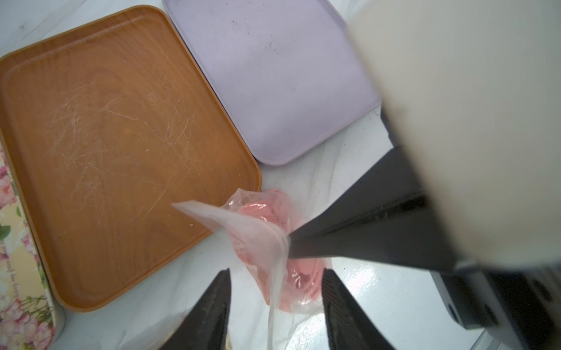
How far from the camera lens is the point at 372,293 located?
0.217 metres

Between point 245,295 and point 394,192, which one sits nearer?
point 394,192

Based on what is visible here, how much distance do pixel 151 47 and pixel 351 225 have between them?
1.074 feet

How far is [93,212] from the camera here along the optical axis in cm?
21.1

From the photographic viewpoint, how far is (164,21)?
0.905 feet

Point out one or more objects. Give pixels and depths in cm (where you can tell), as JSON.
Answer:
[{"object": "brown tray", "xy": [121, 136], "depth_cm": 23.4}, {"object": "lilac tray", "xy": [273, 76], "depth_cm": 27.0}, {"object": "ziploc bag", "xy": [261, 233]}]

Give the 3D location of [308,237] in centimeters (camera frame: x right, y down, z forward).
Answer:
(1.5, 3.2, 9.9)

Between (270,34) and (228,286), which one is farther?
(270,34)

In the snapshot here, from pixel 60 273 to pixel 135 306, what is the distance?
0.079 m

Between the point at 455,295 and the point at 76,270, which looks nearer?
the point at 455,295

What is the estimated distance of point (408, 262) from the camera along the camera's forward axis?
0.231ft

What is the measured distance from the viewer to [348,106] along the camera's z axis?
0.878 ft

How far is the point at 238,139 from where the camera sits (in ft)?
0.777

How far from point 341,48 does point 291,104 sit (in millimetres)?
119

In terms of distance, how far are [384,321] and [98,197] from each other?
13.19 inches

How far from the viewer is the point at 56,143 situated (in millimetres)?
226

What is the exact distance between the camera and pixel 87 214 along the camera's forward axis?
210mm

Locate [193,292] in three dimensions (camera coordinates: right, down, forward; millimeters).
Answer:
(-86, 117, 202)
